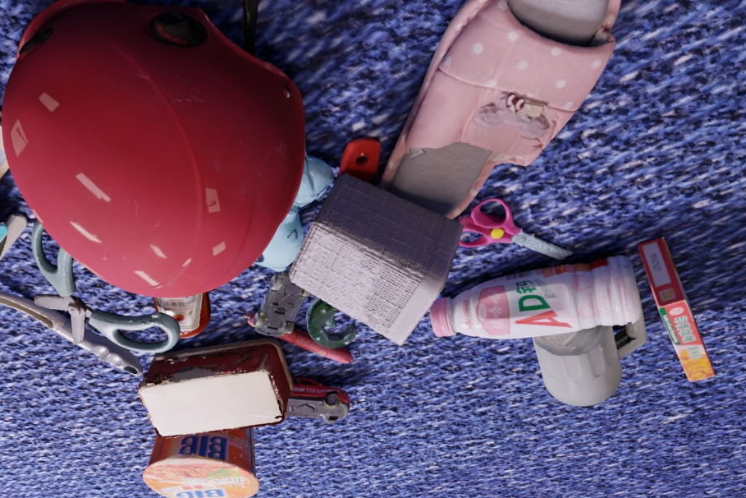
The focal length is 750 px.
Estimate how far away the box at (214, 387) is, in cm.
88.9
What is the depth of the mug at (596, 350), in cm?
80.5
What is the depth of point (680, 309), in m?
0.736
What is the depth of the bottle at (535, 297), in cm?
75.9
